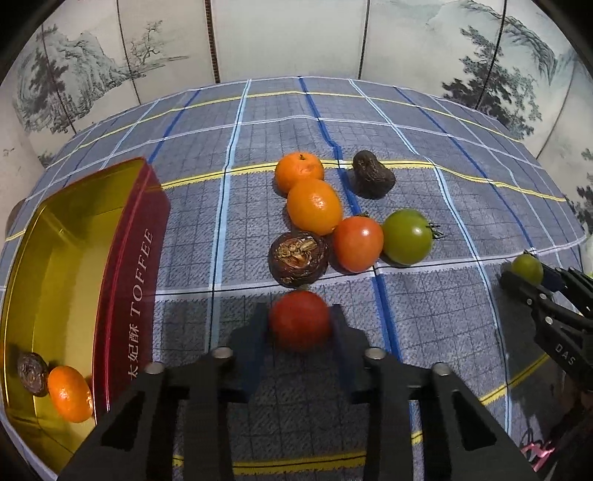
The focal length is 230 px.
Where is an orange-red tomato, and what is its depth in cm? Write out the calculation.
Pixel: (357, 243)
Edges: (357, 215), (357, 273)
Span in the image = 273 − 215 = 58 px
Physical span ≈ 3.3 cm
Depth = focal length × physical span ÷ span in the image = 230 × 3.3 ÷ 58 = 13.1 cm
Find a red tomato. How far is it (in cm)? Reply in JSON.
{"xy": [300, 319], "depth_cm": 10.0}
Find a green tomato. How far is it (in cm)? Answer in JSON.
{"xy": [406, 236], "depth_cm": 12.2}
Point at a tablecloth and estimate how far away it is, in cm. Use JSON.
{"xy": [426, 314], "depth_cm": 12.4}
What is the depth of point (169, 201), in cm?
16.9
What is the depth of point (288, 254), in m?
0.125
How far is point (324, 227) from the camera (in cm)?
13.6
